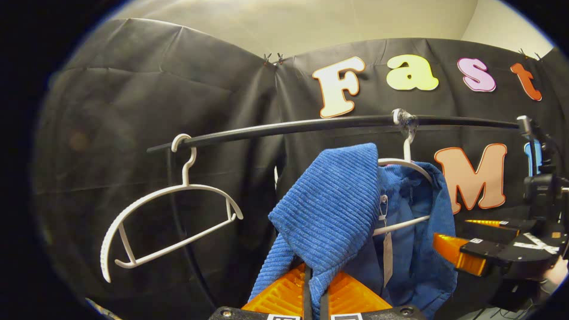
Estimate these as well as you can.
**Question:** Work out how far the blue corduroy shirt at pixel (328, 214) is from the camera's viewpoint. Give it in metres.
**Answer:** 0.111

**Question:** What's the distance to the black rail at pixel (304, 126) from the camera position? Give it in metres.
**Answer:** 0.272

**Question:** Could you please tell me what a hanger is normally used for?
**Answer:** It is used for hanging up clothes.

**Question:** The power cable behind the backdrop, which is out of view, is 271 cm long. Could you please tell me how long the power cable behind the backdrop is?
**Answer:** 271 cm

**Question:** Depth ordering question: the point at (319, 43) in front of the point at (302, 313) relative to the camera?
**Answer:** no

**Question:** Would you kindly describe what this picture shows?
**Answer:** A robot gripper with orange fingers is holding a blue garment that is partly on a white hanger on a black rail, with an empty white hanger to the left and colourful letters on a black backdrop.

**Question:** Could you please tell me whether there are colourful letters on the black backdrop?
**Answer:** Yes, there are.

